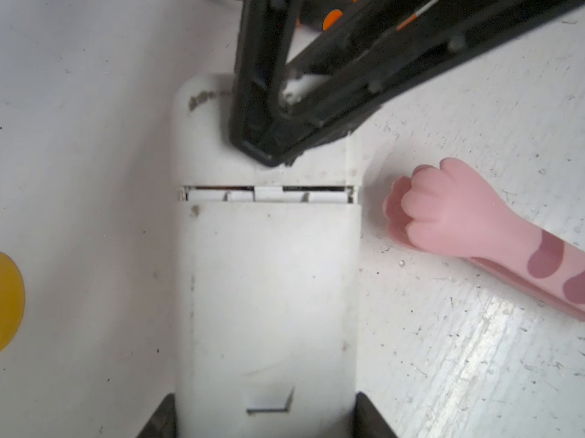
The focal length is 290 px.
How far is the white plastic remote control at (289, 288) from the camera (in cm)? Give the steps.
Real size ≈ 5.2 cm
Opposite edges: (176, 288), (357, 288)
Apparent size = 357 − 176 = 181 px
Distance = focal length × real size / apparent size = 290 × 5.2 / 181 = 8.3 cm
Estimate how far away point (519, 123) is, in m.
0.176
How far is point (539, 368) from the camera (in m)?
0.160
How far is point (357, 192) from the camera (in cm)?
8.4
